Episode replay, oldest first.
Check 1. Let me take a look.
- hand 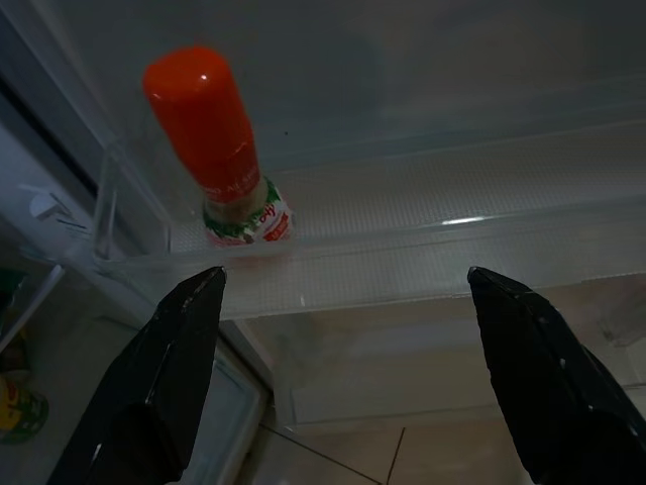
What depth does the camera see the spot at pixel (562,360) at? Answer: 0.071 m
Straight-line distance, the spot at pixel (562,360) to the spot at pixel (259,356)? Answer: 0.442 m
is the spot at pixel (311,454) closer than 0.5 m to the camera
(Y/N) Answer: N
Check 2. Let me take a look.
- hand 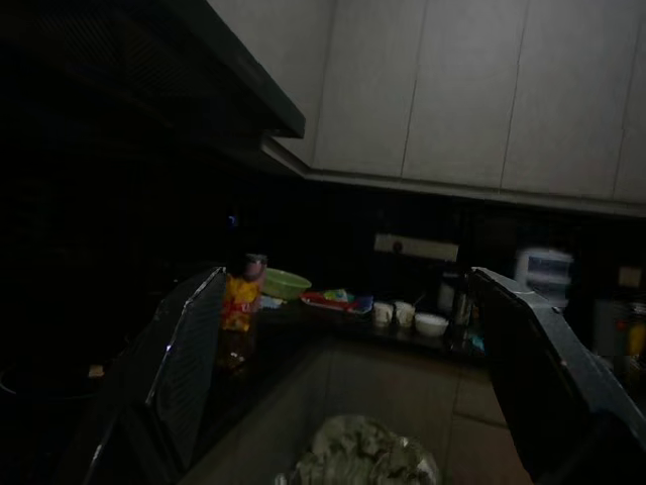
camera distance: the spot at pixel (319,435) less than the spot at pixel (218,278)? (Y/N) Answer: N
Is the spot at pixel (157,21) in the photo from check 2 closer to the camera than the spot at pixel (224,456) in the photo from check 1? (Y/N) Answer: Y
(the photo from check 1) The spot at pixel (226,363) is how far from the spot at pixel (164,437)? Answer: 0.529 m
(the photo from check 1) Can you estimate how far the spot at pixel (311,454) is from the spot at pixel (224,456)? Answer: 0.163 m
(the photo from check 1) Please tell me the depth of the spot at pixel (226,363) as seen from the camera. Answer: 0.569 m
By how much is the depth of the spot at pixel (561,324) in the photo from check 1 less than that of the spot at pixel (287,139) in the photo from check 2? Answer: 1.188 m
